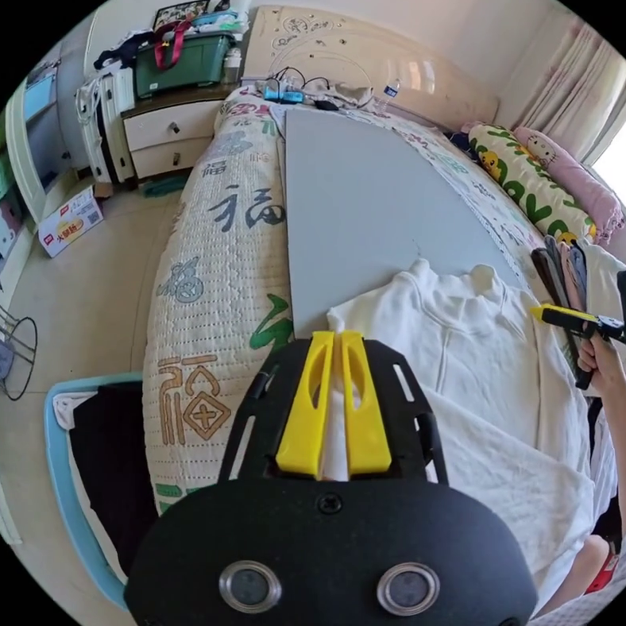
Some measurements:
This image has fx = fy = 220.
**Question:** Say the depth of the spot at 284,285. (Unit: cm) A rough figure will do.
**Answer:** 25 cm

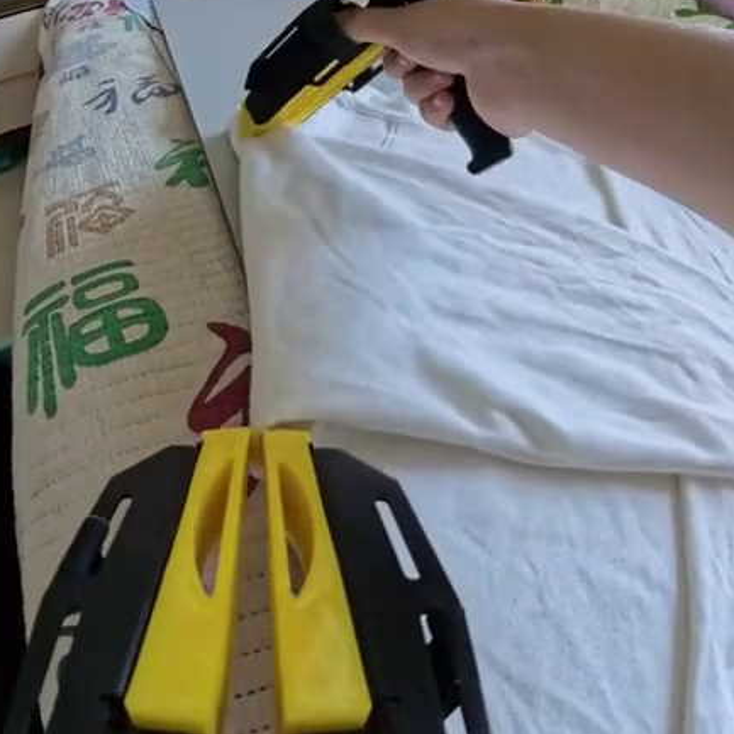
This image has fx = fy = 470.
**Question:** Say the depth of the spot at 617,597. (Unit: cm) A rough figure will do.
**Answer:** 17 cm

